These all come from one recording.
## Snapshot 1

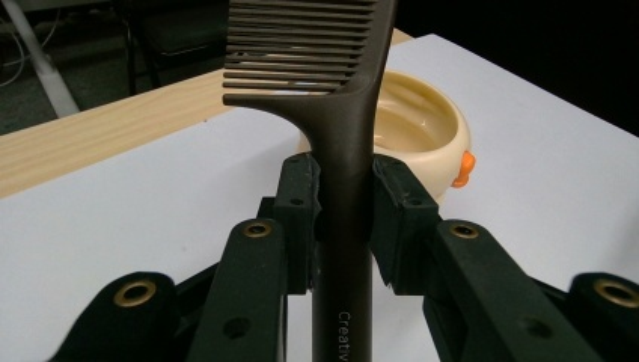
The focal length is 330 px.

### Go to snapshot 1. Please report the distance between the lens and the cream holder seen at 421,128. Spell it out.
twenty-three centimetres

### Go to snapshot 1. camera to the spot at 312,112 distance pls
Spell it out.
nine centimetres

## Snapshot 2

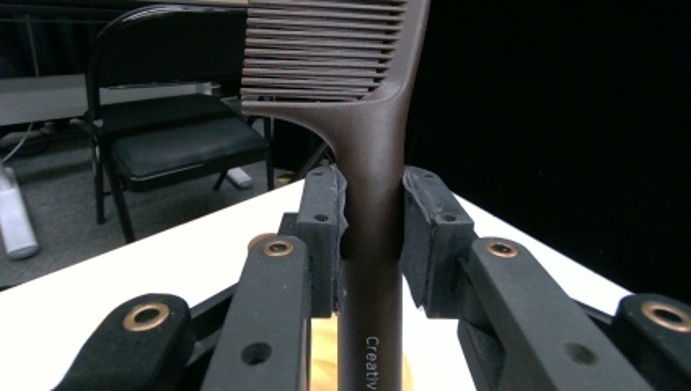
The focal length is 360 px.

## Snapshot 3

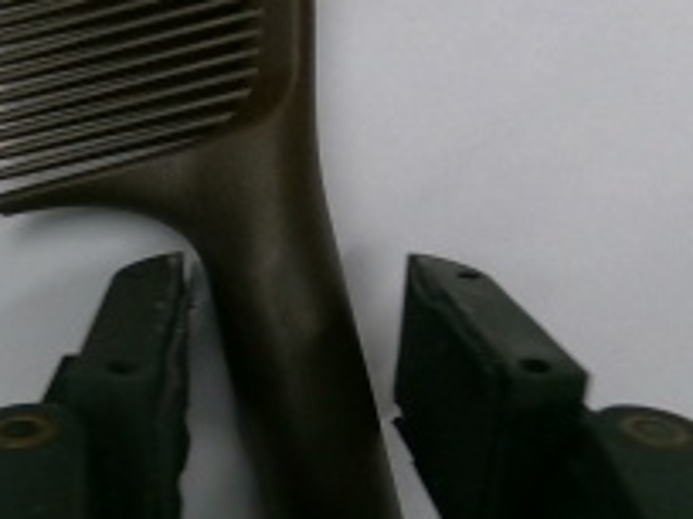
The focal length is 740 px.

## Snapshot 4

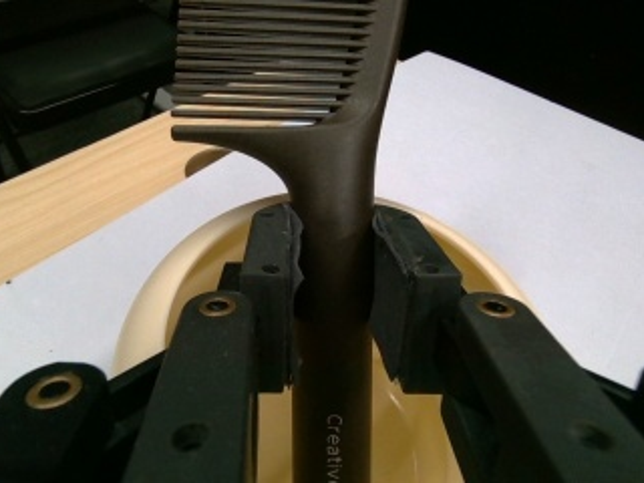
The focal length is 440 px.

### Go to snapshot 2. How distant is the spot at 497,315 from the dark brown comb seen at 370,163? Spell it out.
five centimetres

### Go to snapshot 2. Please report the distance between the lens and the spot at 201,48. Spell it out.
seventy-three centimetres

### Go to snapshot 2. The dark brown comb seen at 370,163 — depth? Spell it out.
ten centimetres

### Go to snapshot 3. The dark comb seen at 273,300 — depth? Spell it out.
nine centimetres

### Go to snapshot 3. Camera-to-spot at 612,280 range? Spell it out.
twelve centimetres

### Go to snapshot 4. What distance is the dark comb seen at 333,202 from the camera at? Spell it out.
ten centimetres

